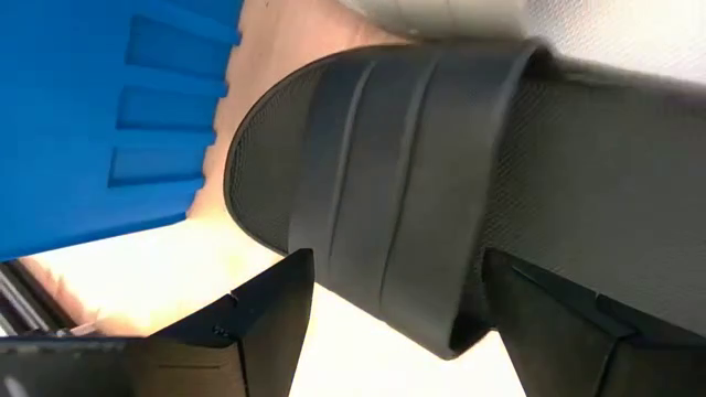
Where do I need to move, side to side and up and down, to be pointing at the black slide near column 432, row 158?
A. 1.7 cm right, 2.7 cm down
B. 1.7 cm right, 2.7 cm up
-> B
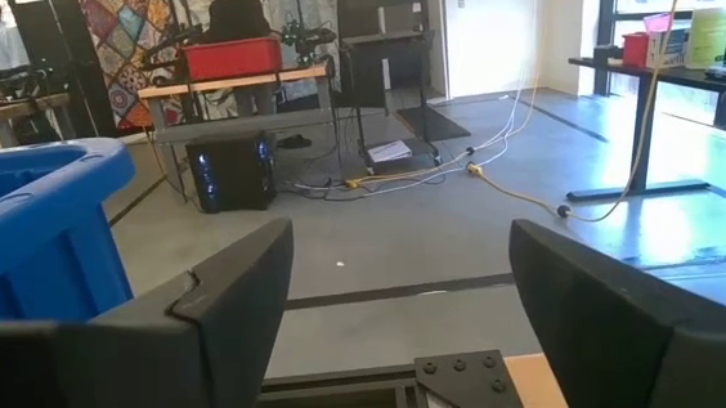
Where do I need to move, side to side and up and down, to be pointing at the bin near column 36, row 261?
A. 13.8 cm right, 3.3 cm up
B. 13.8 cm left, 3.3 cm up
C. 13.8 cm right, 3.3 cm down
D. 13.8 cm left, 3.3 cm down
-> D
